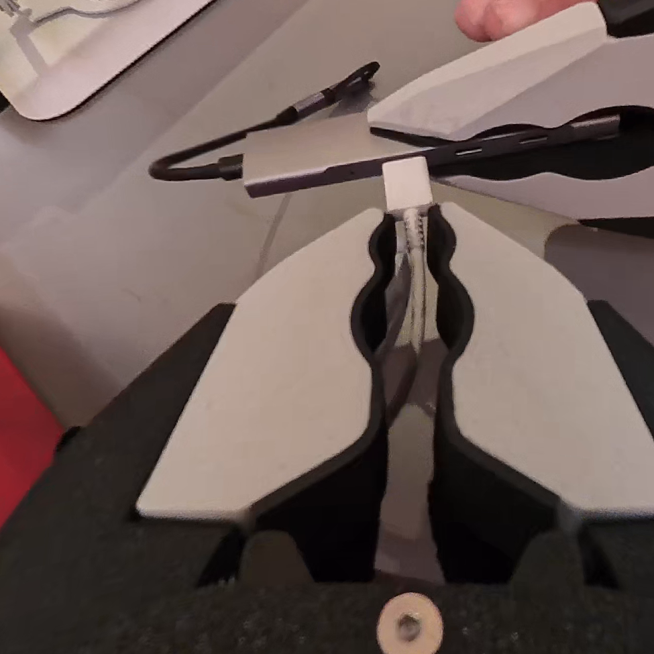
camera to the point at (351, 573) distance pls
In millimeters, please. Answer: roughly 208 millimeters
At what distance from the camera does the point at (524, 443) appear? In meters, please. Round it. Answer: roughly 0.07 meters
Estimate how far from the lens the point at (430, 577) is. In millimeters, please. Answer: roughly 198 millimeters
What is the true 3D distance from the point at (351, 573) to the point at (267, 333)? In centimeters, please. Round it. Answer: roughly 15 centimeters
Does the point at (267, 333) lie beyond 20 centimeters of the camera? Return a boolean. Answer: false
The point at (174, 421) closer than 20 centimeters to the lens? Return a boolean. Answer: true
